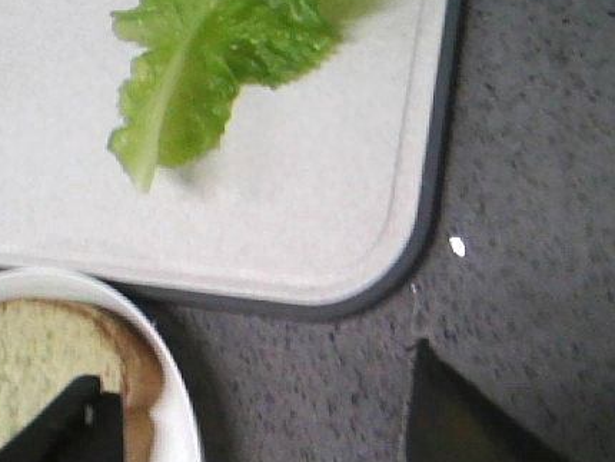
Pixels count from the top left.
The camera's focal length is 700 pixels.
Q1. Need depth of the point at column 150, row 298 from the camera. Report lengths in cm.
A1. roughly 28.5 centimeters

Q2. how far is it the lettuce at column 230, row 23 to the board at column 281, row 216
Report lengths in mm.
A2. roughly 92 millimeters

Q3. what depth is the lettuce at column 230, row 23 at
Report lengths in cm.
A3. roughly 30.6 centimeters

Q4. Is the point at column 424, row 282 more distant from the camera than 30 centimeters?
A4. no

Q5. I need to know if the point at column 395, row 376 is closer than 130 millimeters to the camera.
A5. no

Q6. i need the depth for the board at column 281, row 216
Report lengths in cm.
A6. roughly 27.9 centimeters

